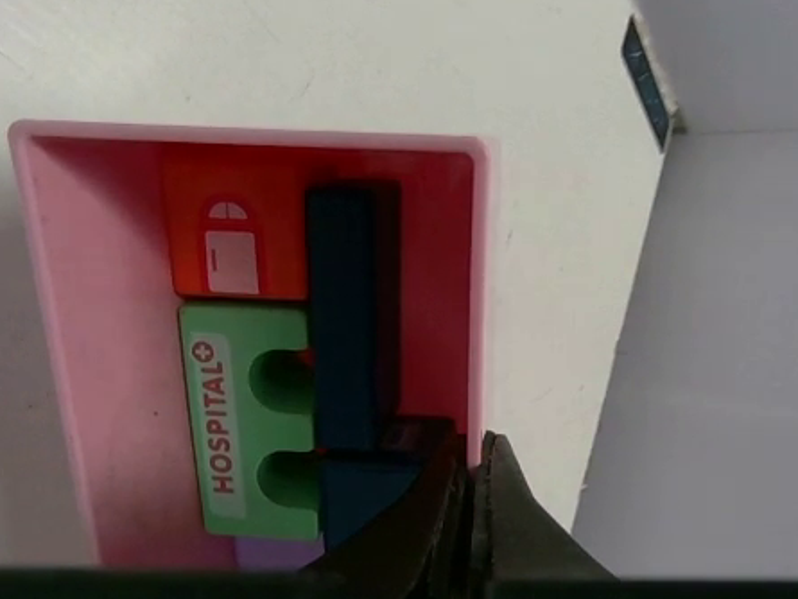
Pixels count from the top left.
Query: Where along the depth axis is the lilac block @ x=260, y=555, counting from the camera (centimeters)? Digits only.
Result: 17.0
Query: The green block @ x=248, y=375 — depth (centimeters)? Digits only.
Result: 14.8
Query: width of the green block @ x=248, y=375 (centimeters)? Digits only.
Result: 2.7
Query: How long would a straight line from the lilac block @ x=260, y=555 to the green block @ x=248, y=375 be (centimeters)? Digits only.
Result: 4.9
